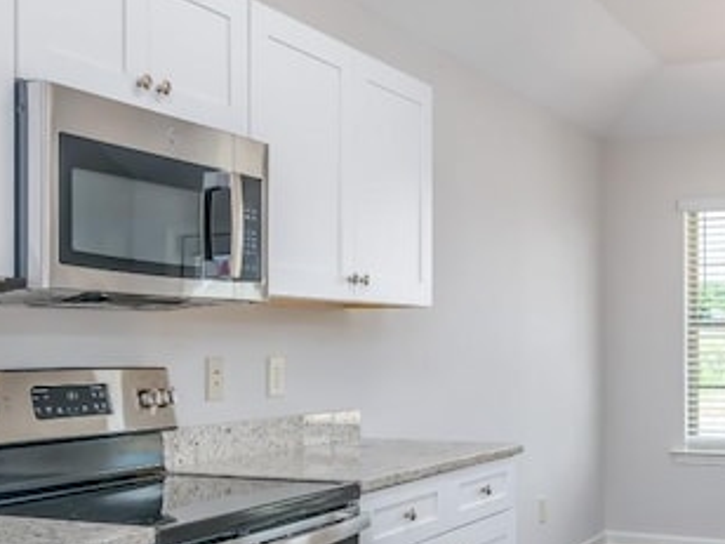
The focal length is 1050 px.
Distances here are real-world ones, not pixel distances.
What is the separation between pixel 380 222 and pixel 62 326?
3.28 ft

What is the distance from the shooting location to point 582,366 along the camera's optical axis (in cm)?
565

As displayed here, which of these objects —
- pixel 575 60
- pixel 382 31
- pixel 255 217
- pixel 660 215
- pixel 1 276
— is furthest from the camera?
pixel 660 215

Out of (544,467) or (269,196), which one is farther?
(544,467)

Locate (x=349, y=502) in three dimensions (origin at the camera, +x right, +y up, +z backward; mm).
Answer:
(-29, -514, -2336)

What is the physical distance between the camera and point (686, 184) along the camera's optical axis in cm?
579

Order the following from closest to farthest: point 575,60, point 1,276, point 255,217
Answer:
point 1,276, point 255,217, point 575,60

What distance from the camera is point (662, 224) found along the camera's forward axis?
5.85 metres

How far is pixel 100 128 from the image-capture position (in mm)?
2115

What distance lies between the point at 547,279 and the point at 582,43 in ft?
3.87

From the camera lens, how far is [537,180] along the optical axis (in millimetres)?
5102

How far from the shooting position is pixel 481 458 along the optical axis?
117 inches

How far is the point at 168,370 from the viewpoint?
2757 millimetres

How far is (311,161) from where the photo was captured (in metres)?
2.82

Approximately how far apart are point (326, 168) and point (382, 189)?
0.30m

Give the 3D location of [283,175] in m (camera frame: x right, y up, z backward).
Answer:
(-0.19, 0.24, -2.72)

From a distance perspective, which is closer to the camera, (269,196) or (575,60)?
(269,196)

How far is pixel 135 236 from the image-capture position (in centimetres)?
219

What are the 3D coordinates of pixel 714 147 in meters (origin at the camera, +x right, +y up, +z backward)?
(1.95, 0.70, -5.73)

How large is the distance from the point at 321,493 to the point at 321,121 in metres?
1.07

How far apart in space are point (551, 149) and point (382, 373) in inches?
79.3

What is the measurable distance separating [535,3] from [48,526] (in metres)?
3.03

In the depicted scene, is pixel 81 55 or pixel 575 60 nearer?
pixel 81 55
